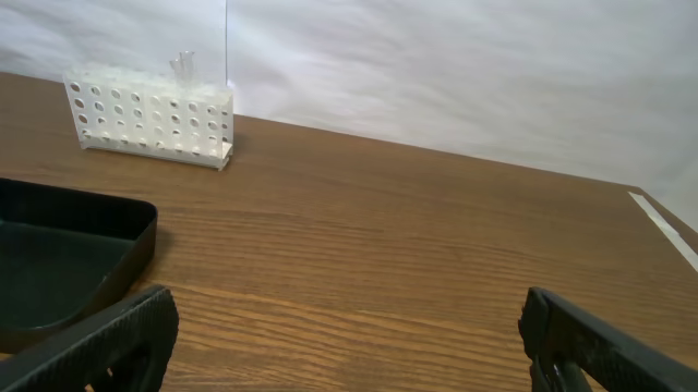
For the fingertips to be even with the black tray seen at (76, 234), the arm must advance 19 cm.
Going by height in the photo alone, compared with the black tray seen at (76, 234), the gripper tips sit lower.
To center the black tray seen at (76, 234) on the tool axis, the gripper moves 25 cm to the left and 11 cm down.
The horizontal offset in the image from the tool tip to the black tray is 25 cm to the left.
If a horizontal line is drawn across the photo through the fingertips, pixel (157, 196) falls above it.
